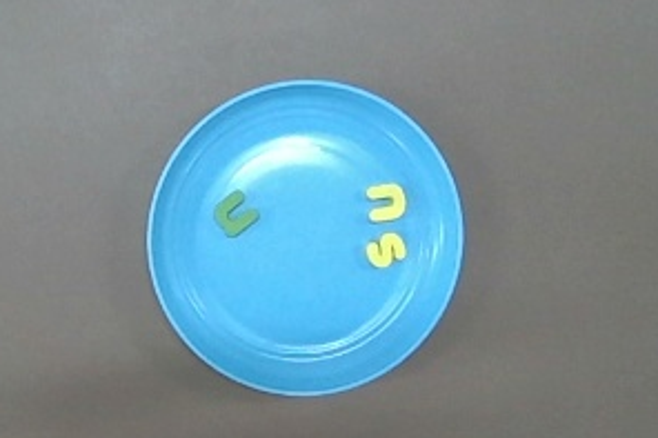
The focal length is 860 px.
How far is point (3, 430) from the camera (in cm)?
57.4
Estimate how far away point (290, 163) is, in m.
0.55
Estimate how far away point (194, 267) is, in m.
0.55
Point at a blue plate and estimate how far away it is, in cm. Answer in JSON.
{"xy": [307, 212], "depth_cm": 55.4}
